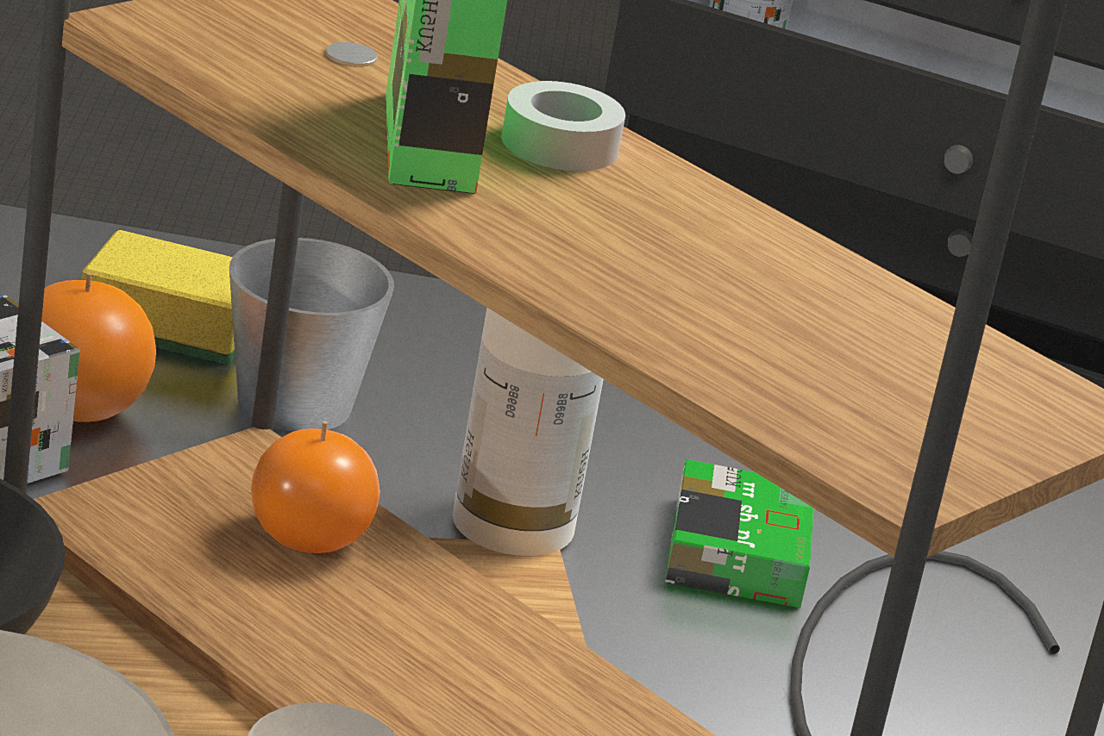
The distance between the camera and the coin at (351,54) comes out to 4.7 feet.
The camera sees the box at (739,536) at a depth of 5.3 feet.
The picture puts the cup at (310,339) at a depth of 5.4 feet.
In the depth comparison of the point at (280,659) and the point at (712,396), the closer one is the point at (712,396).
